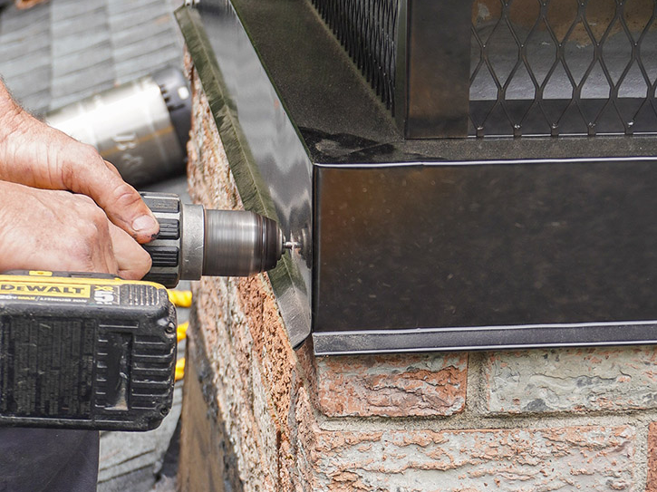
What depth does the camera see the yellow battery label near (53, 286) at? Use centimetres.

92.7 centimetres

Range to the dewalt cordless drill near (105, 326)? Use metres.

0.923 metres

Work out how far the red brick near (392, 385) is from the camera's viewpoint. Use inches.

36.5 inches

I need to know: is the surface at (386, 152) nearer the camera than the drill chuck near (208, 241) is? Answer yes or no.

yes

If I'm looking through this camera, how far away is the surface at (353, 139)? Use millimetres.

906 millimetres

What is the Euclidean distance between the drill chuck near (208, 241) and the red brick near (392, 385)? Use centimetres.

16.2 centimetres

